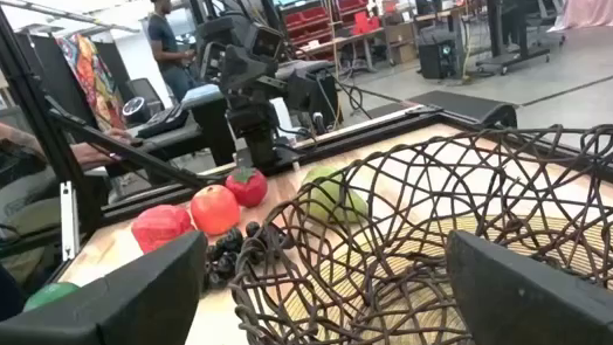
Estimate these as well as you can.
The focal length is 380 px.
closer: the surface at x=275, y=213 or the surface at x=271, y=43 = surface at x=275, y=213
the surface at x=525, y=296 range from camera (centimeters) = 8
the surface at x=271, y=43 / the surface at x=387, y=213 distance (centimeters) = 33
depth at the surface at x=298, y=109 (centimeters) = 61
